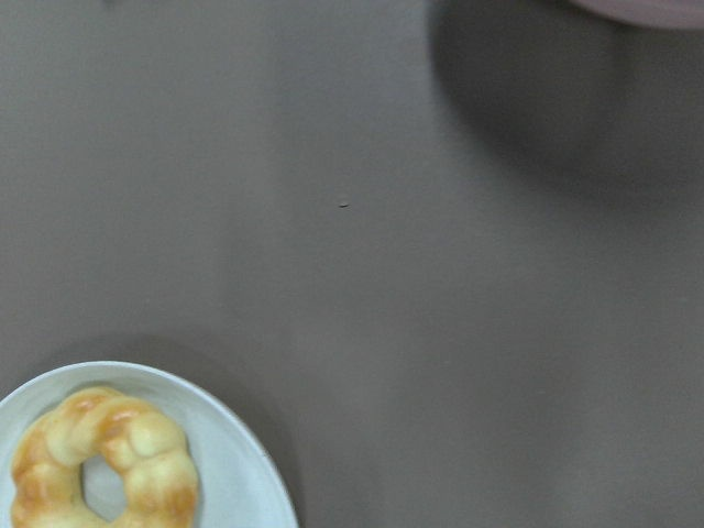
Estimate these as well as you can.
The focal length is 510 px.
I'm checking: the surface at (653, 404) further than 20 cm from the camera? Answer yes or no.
Yes
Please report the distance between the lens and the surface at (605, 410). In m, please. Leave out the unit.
0.246
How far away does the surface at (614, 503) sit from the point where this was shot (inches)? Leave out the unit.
9.6
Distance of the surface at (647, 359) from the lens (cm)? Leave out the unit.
24.3
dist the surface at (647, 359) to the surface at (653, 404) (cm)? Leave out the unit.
2.2
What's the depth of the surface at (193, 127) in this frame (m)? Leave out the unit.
0.287
